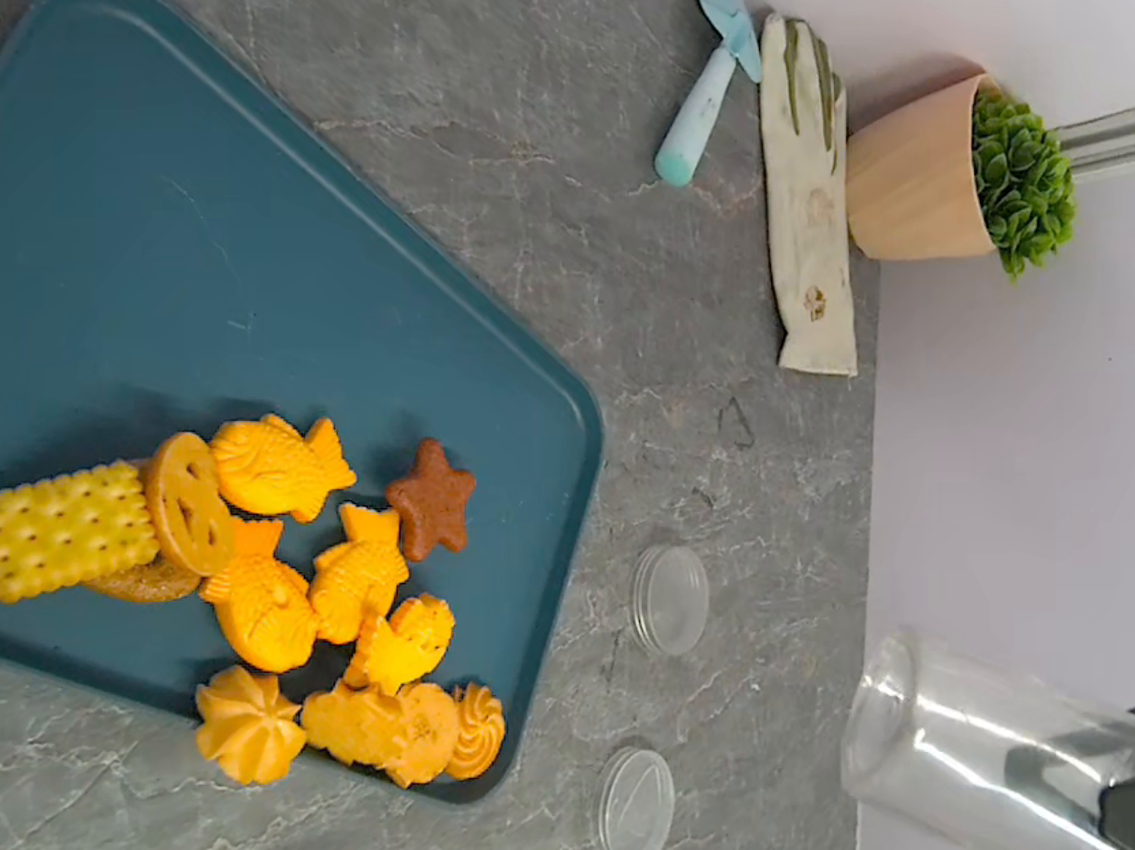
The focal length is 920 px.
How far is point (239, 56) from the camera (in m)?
0.364
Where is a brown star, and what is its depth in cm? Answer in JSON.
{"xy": [432, 497], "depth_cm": 41.1}
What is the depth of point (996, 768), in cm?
28.5
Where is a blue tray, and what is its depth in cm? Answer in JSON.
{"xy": [132, 270], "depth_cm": 32.8}
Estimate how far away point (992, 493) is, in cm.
83.7
